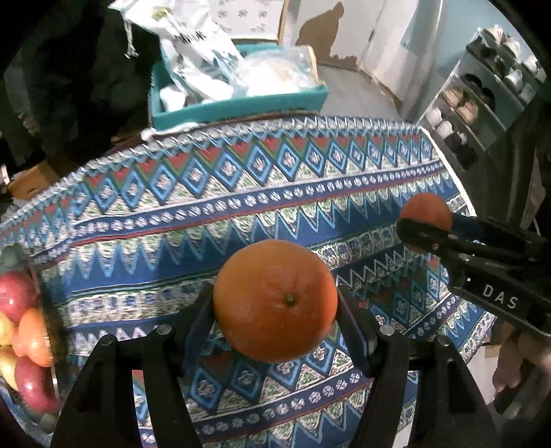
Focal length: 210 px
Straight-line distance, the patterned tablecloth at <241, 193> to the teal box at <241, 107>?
20.8 cm

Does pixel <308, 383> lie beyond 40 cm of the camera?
nope

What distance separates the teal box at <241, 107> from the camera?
32.3 cm

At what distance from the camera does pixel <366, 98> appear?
110.1 cm

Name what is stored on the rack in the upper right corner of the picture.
Pairs of shoes

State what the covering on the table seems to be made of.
Woven or printed fabric

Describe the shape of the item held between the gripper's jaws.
It is round, like a slightly flattened ball.

